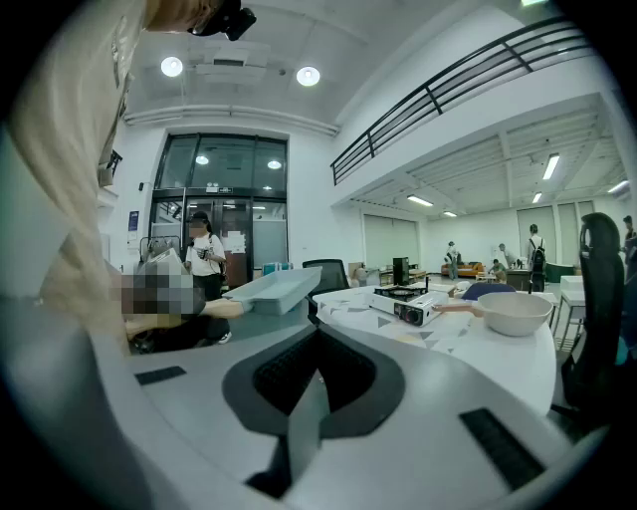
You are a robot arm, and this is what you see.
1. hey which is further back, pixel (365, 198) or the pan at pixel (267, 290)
Pixel (365, 198).
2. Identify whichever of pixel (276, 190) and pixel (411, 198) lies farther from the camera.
It would be pixel (276, 190).
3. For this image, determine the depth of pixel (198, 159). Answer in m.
Roughly 2.94 m.
